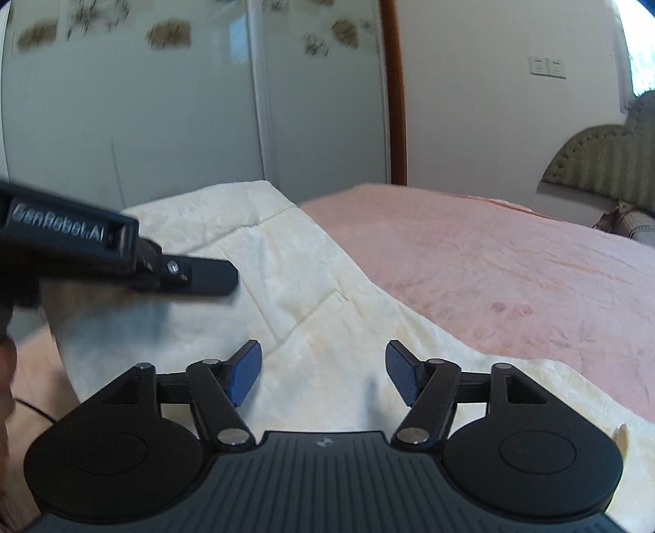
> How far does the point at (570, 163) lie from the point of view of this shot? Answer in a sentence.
In camera coordinates, the point at (570, 163) has a depth of 89.6 centimetres.
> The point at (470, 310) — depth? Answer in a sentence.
The z-distance from the camera to the point at (470, 310) is 28.5 centimetres.
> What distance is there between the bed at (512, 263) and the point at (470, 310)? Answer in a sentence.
The distance of the bed at (512, 263) from the point at (470, 310) is about 14.5 centimetres.
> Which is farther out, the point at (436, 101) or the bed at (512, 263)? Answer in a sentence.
Out of the point at (436, 101) and the bed at (512, 263), the one further from the camera is the point at (436, 101).
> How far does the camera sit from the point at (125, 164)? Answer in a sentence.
Judging by eye, the point at (125, 164) is 59.7 centimetres from the camera.
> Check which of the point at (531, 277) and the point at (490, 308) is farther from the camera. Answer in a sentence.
Of the point at (531, 277) and the point at (490, 308), the more remote from the camera is the point at (531, 277).
